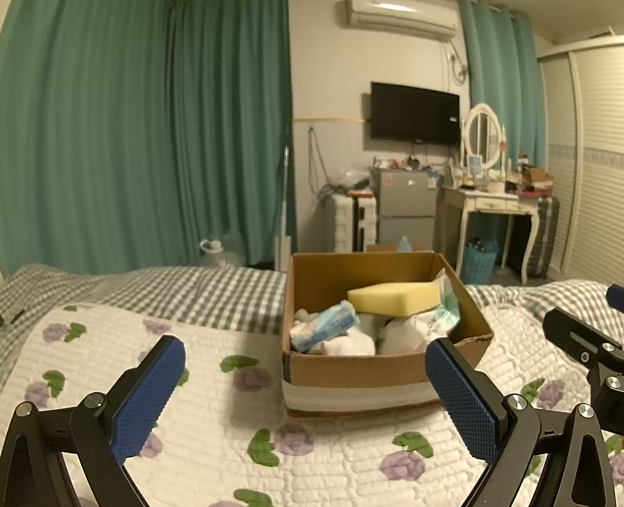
(1) what is distance of the yellow sponge @ [393, 298] to the camera
In centimetres, please. Return JSON.
Solution: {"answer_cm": 30.2}
(2) From the camera's point of view, how much farther is the grey checked sheet @ [193, 294] than the white cotton-pad bag @ [419, 326]? In centimetres, please. Return JSON.
Solution: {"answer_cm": 20.6}
(3) Identify whichever of the blue-and-white tissue pack @ [327, 324] and the open cardboard box @ [353, 371] lies farther from the camera. Return JSON.
Solution: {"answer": "blue-and-white tissue pack"}
(4) Along the viewing direction, how far away is the spot at pixel [419, 303]? In centimetres, please. Return JSON.
Solution: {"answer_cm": 30.0}
(5) How far into the scene is the spot at pixel [507, 78], counting from the camera? In centimetres, please. Return JSON.
Solution: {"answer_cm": 169.5}
(6) Is it the case that the flowered white quilt @ [221, 416] lies farther from the camera than the spot at pixel [450, 167]? Return JSON.
Solution: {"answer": false}
(7) Tell me how far into the scene the spot at pixel [389, 199] sits, measured from the camera. In centimetres, please. Return JSON.
Solution: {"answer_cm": 173.3}
(8) For my depth test, please say which of the spot at pixel [383, 291] and the spot at pixel [404, 392] is the farther object. Return JSON.
Solution: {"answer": "spot at pixel [383, 291]"}
